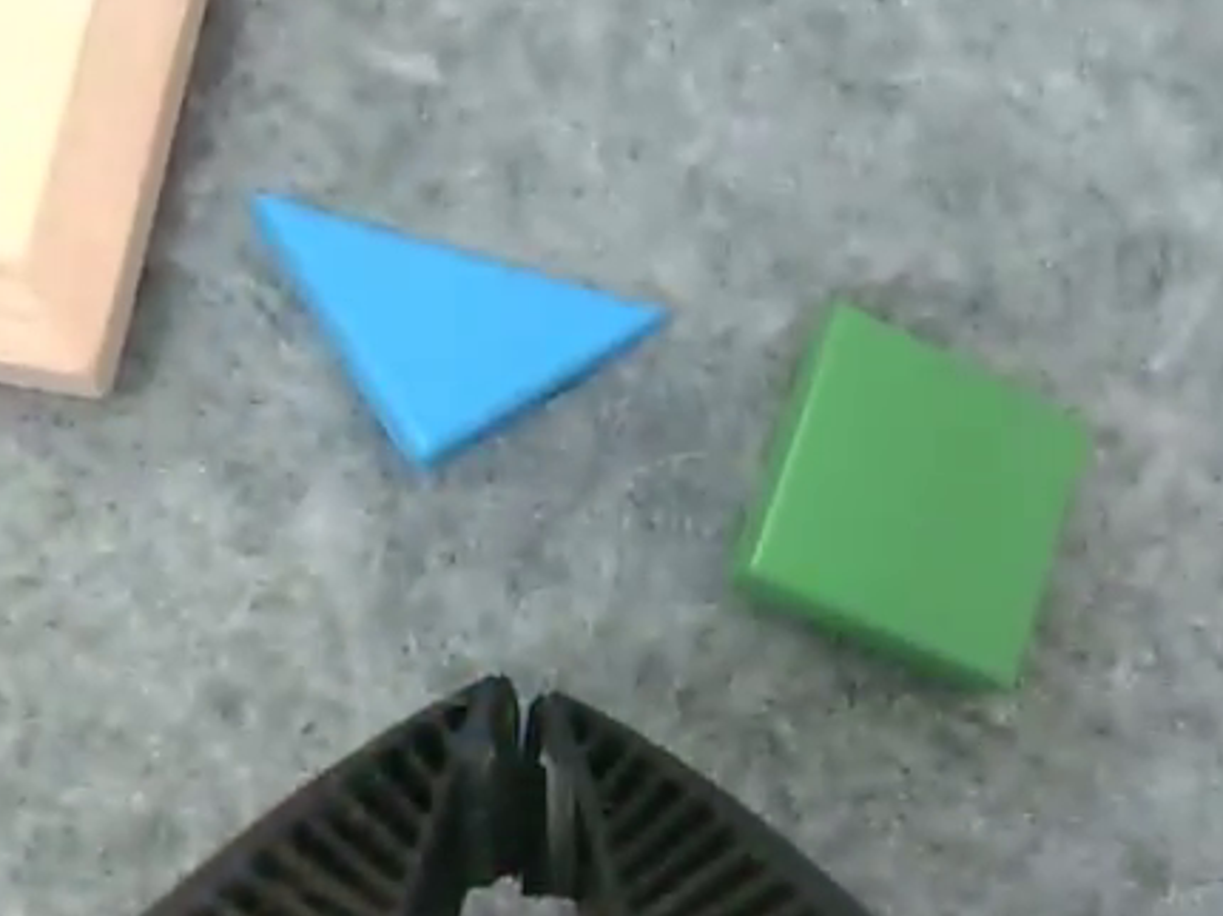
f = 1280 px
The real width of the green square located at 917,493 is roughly 3.6 cm.
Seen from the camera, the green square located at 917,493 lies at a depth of 15.2 cm.
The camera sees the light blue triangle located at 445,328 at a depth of 14.4 cm.
